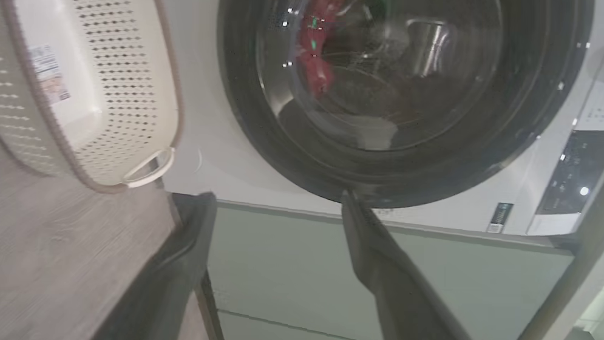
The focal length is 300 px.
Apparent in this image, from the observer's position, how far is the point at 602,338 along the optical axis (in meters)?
1.246

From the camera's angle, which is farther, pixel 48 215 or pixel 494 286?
pixel 494 286

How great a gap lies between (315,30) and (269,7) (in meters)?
0.131

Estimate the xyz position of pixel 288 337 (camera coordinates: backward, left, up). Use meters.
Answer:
(-0.904, 0.041, -0.524)

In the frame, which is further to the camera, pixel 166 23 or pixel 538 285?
pixel 538 285

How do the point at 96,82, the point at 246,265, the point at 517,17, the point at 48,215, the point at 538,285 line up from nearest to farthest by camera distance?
the point at 517,17 → the point at 48,215 → the point at 96,82 → the point at 538,285 → the point at 246,265

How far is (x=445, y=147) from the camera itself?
48.8 centimetres

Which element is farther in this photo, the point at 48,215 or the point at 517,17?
the point at 48,215

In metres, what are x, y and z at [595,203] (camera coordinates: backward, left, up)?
(-0.526, -0.520, -0.059)

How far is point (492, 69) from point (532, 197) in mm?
243

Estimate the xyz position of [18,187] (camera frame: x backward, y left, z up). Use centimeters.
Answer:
(-40.3, 41.3, -2.5)

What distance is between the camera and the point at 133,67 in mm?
508

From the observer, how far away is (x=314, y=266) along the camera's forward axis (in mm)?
725

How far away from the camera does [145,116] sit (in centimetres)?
53.6

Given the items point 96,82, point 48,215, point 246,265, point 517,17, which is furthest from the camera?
point 246,265

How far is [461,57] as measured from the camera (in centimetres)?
45.8

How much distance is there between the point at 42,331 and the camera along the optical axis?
442 mm

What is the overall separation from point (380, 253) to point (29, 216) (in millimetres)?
557

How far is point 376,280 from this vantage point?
0.076 m

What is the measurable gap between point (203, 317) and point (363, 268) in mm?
1105

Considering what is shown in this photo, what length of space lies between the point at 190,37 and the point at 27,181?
1.124 feet

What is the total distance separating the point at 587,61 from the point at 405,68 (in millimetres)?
243

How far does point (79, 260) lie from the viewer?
51.1cm
